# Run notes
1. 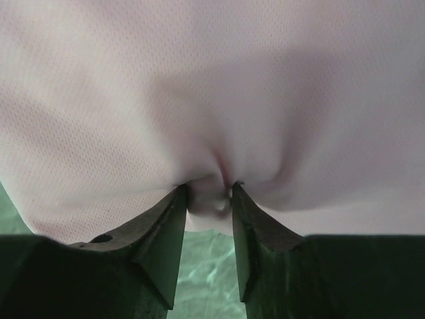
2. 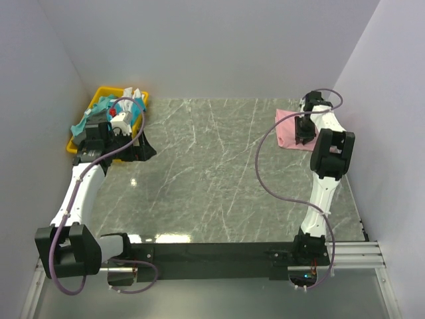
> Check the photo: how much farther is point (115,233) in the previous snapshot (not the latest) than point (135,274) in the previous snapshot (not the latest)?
Roughly 20 mm
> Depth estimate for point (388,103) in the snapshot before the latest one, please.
Roughly 129 mm
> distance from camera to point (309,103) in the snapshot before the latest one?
Roughly 128 mm
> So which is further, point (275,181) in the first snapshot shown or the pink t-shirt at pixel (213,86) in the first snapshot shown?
Point (275,181) in the first snapshot shown
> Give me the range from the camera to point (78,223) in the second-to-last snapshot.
Roughly 154 mm
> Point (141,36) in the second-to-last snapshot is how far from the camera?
Roughly 106 mm
